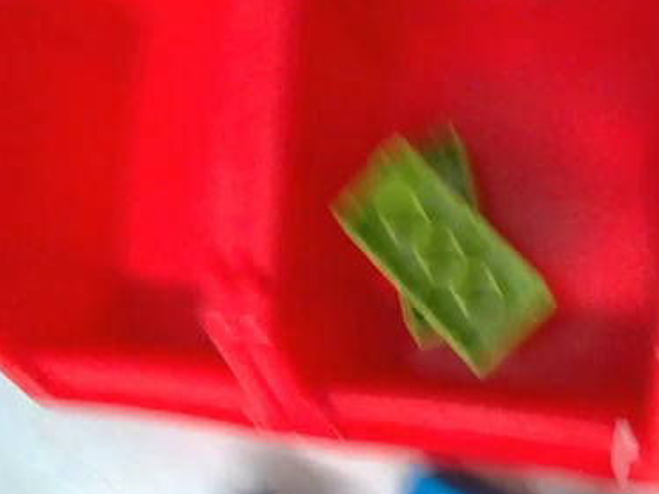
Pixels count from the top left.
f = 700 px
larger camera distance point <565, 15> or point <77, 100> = point <77, 100>
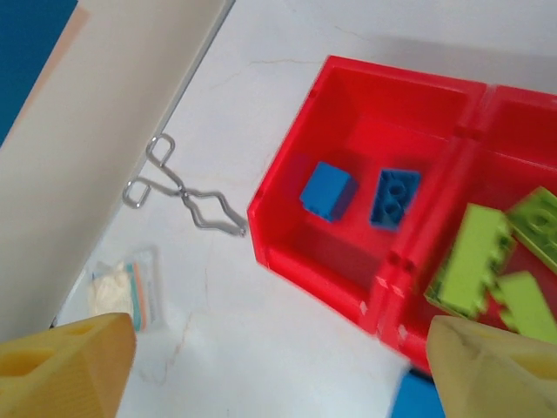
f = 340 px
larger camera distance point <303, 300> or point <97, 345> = point <303, 300>
